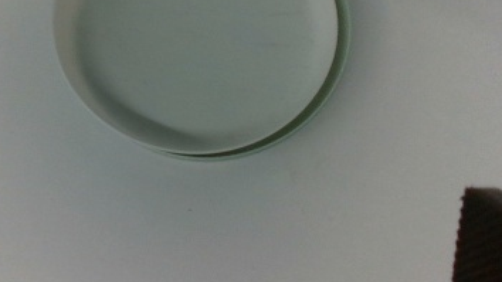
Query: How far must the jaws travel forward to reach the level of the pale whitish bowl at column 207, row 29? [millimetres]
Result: 332 mm
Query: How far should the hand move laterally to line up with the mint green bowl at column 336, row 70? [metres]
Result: 0.093 m right
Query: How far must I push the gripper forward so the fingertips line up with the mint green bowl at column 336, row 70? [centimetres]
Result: 30.0 cm
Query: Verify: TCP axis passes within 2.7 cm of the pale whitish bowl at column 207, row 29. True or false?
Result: false
